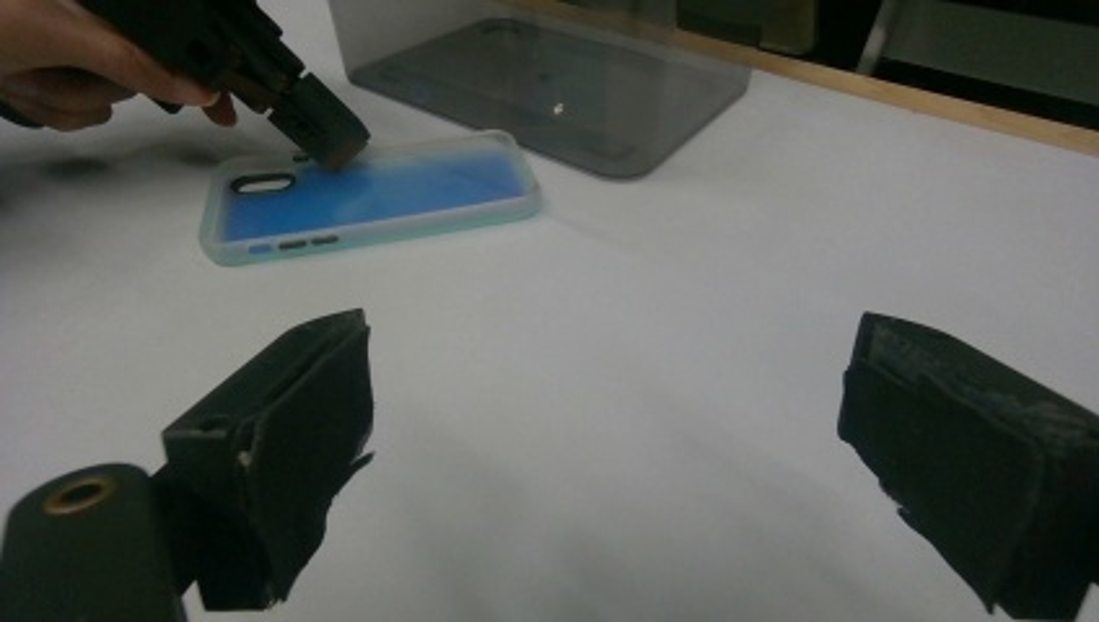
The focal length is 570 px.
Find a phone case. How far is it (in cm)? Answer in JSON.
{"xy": [289, 208], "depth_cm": 26.3}
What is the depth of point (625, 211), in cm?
26.7
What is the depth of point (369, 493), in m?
0.162
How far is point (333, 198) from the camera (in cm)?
26.9
